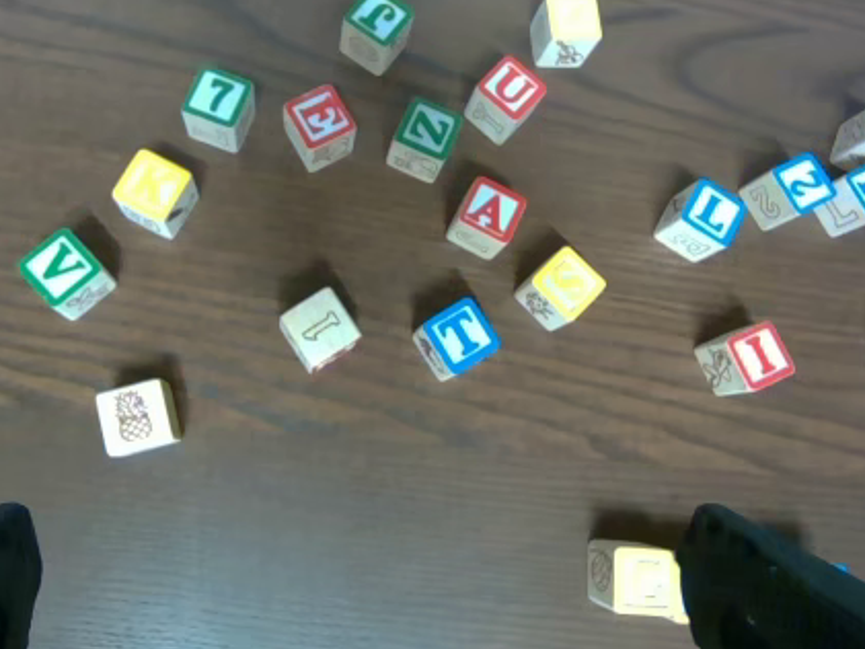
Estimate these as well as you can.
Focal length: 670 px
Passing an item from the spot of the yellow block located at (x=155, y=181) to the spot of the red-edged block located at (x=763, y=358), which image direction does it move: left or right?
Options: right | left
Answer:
right
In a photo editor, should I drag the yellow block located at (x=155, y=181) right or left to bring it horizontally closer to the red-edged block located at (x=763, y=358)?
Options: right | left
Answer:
right
